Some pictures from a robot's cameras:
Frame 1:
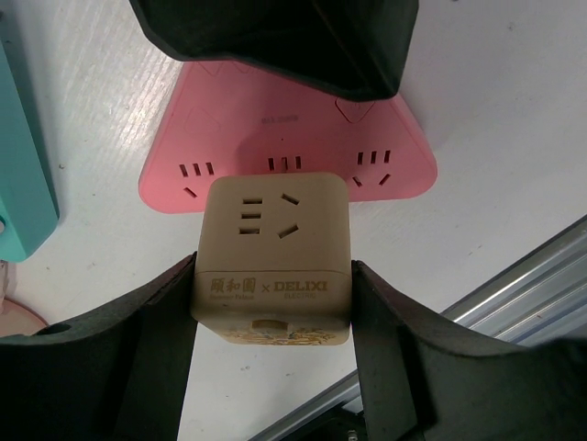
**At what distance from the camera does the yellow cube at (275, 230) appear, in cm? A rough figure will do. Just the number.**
13

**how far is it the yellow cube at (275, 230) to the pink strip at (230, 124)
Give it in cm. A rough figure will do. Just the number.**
5

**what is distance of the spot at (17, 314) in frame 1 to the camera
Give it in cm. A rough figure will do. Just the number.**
26

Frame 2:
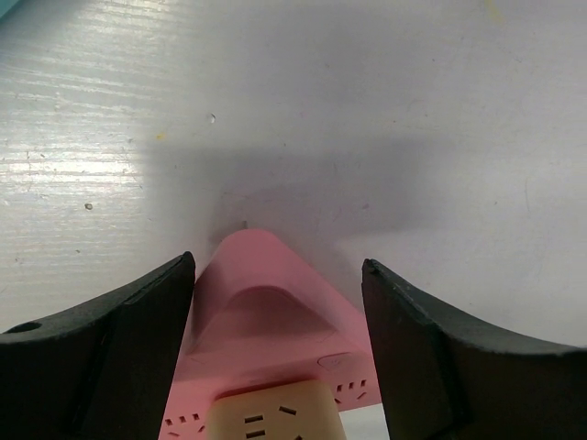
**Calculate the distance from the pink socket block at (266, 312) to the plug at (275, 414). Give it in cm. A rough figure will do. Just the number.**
5

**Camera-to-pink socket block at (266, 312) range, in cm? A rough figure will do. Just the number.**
13

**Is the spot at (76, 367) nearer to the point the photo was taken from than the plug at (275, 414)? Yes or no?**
Yes.

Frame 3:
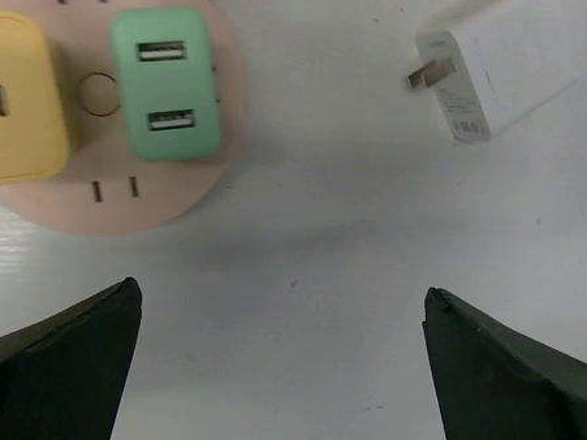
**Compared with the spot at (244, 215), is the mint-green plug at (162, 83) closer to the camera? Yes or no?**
Yes.

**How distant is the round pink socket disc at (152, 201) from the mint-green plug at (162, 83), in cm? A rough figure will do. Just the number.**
6

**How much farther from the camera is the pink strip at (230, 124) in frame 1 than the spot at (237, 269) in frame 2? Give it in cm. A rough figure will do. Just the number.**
2

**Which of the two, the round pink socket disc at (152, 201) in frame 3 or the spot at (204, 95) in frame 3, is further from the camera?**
round pink socket disc at (152, 201) in frame 3

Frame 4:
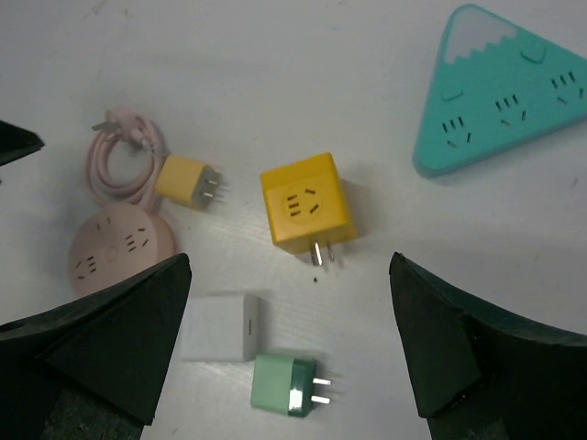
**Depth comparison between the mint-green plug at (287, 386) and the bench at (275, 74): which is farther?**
bench

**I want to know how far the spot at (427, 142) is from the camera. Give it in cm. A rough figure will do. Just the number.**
28

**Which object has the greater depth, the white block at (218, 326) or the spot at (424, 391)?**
white block at (218, 326)

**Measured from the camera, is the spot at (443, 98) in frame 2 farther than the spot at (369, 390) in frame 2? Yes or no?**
No.

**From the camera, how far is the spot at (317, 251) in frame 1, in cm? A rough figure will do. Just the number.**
12

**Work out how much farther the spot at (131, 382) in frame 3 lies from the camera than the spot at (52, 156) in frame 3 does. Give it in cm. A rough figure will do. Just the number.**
9

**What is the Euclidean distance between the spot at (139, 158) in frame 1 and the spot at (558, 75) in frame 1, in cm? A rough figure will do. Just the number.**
22

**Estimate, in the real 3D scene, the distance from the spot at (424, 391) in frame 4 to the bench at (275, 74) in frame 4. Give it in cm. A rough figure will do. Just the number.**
34

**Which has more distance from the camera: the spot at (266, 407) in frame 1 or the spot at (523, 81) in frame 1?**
spot at (266, 407) in frame 1

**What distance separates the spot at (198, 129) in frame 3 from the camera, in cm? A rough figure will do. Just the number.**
14

